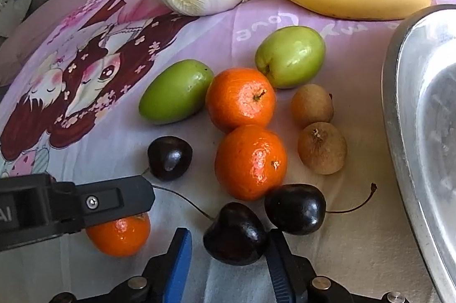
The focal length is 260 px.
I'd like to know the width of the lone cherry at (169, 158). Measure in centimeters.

Close to 2.6cm.

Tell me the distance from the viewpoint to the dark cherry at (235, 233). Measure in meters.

Looks like 0.107m.

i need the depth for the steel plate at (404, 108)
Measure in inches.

Looks like 4.0in.

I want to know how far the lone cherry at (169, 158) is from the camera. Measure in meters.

Around 0.141m.

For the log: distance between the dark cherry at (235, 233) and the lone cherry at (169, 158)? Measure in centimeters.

Somewhere around 6.0cm.

